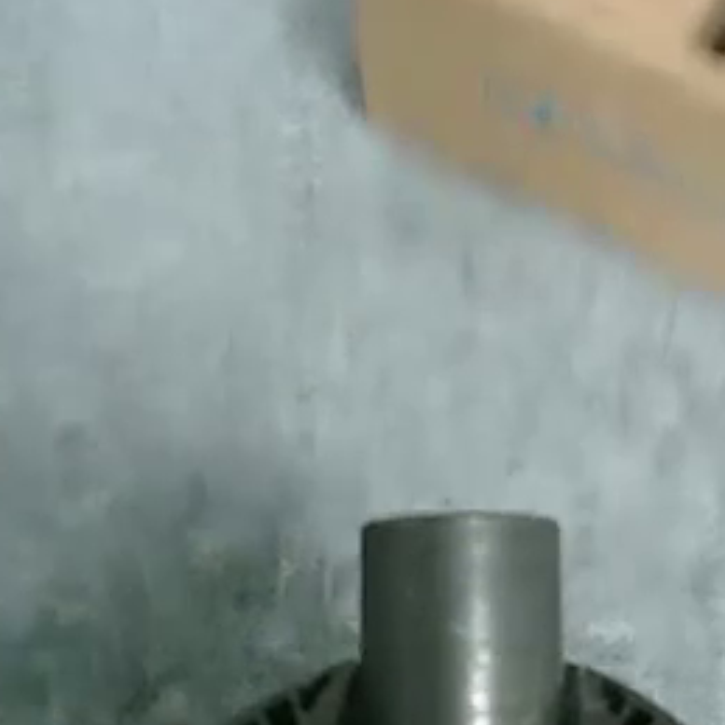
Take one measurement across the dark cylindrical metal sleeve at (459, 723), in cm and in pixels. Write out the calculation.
Real size ≈ 1.9 cm
Edge pixels: (356, 723), (566, 723)
Apparent size = 566 - 356 = 210 px
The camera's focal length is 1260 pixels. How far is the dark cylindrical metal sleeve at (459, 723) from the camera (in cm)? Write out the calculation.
Depth = focal length · real size / apparent size = 1260 · 1.9 / 210 = 11.4 cm
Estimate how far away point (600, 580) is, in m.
0.226
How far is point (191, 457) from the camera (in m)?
0.237
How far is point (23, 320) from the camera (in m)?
0.252
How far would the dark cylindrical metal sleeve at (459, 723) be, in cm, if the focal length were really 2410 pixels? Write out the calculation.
Depth = focal length · real size / apparent size = 2410 · 1.9 / 210 = 21.8 cm
